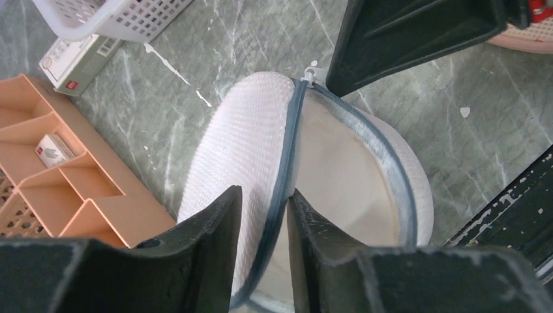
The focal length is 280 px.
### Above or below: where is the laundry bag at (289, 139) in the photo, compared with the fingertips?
above

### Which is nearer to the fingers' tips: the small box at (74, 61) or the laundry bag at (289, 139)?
laundry bag

